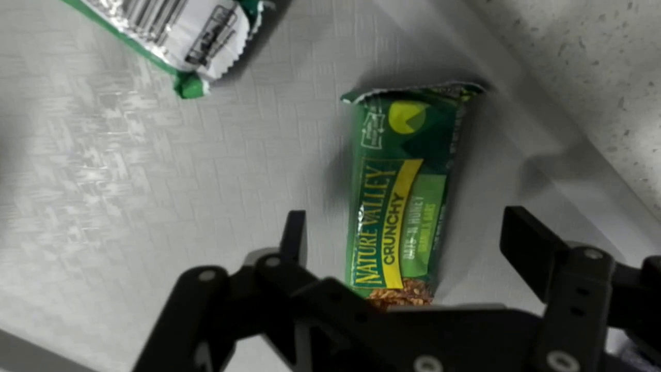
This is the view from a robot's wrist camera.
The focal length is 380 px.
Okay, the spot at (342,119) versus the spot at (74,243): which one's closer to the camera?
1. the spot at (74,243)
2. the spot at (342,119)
2

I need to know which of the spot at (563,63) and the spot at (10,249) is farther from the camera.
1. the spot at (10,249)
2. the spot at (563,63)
1

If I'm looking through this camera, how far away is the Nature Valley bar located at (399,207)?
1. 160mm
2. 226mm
1

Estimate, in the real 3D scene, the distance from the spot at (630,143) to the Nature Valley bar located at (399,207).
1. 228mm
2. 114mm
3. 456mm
2

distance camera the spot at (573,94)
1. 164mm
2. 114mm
1

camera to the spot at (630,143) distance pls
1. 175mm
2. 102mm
1

